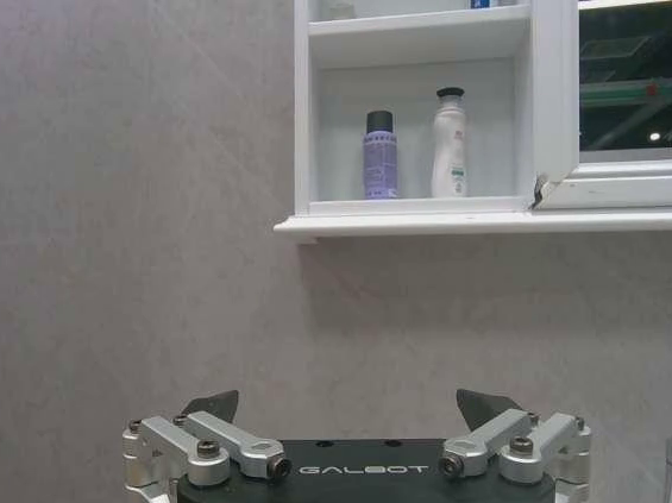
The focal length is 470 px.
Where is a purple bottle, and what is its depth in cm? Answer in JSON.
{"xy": [382, 171], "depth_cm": 58.6}
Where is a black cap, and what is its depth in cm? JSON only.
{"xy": [378, 119], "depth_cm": 59.1}
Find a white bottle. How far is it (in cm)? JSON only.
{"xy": [450, 177], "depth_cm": 57.9}
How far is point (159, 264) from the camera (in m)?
0.705
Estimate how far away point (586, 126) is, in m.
0.541
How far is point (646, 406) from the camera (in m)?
0.600
